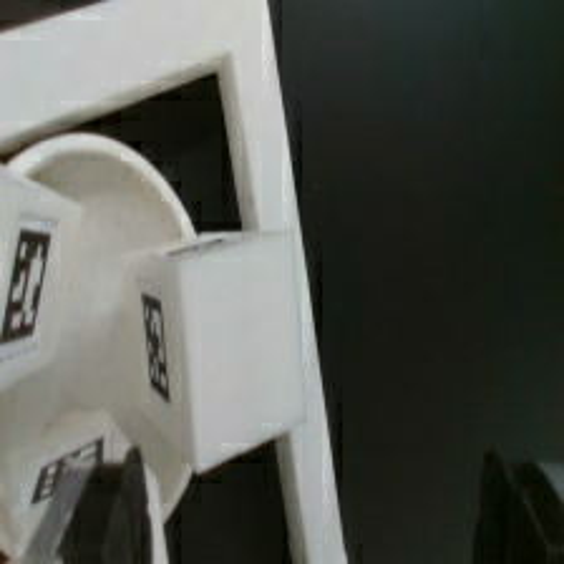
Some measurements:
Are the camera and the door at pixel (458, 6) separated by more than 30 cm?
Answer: I don't see the door anywhere in the frame.
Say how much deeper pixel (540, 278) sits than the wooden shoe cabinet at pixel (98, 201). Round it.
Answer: I don't see the wooden shoe cabinet anywhere in the frame.
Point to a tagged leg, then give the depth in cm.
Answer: (232, 341), 12 cm
